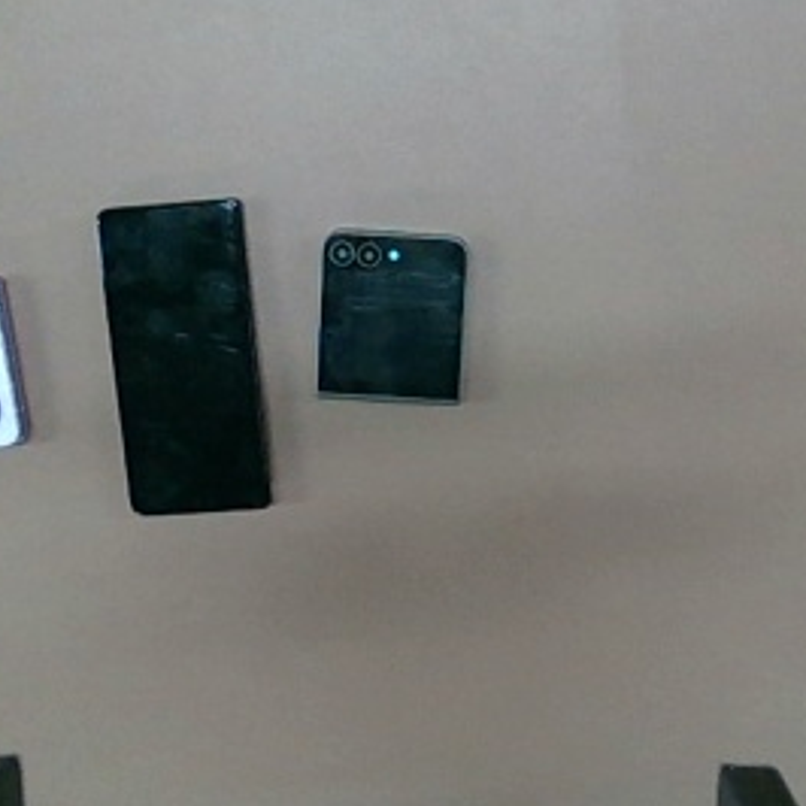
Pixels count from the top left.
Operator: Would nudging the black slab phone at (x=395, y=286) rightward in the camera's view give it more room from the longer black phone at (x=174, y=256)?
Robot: yes
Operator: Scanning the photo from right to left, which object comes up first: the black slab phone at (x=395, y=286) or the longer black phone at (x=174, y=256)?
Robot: the black slab phone
